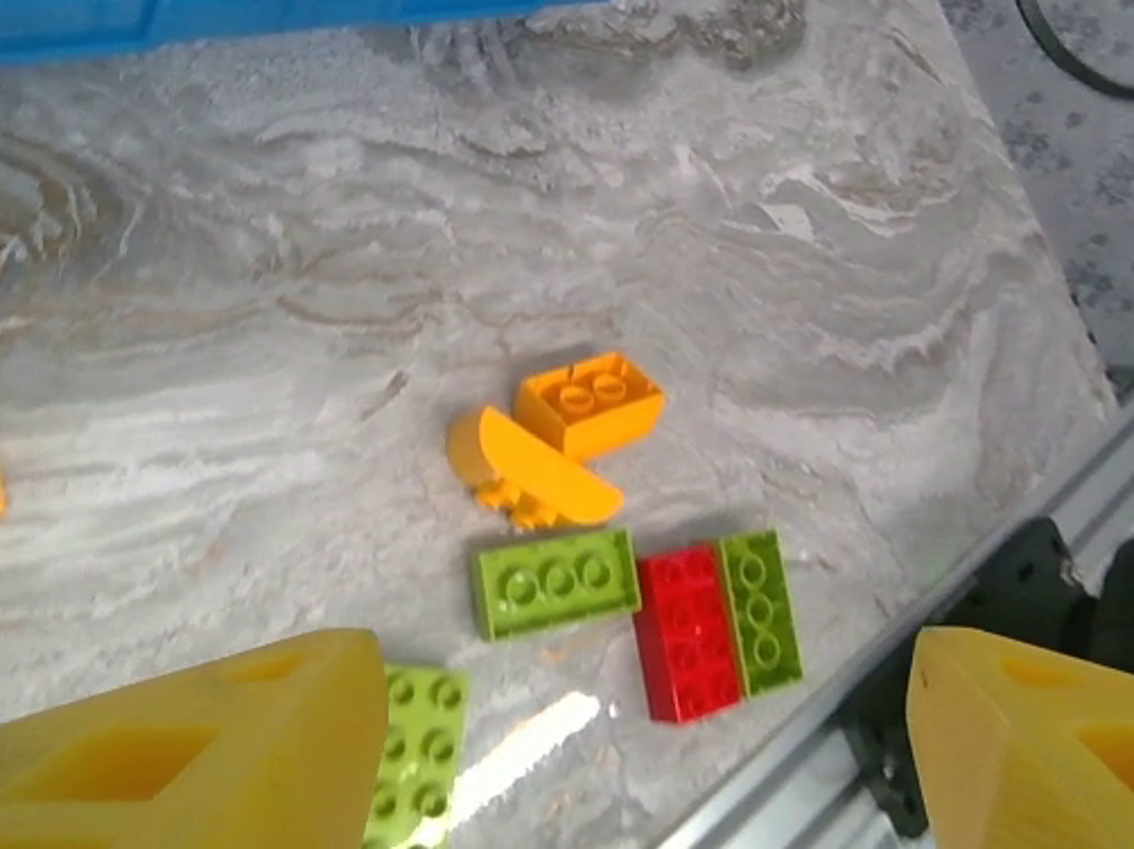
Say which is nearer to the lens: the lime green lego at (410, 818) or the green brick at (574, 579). The lime green lego
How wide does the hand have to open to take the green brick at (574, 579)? Roughly 0.031 meters
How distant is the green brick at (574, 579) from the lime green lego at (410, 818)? Roughly 0.096 meters
